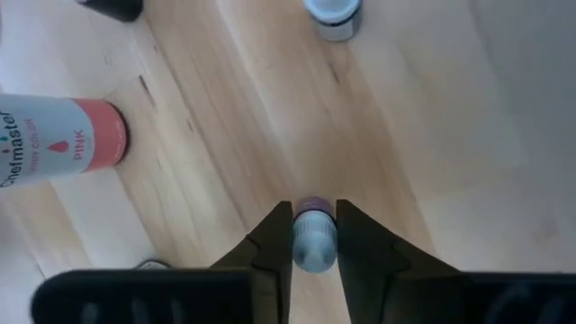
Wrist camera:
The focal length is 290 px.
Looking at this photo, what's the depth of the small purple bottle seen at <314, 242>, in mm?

Roughly 87 mm from the viewpoint.

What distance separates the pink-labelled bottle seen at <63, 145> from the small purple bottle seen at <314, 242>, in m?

Just about 0.103 m.

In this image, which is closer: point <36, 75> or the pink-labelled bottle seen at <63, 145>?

The pink-labelled bottle seen at <63, 145>, it seems.

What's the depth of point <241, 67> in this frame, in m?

Its depth is about 0.128 m.

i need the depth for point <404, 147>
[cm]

Roughly 11.9 cm.

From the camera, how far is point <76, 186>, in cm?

That's 16.0 cm.

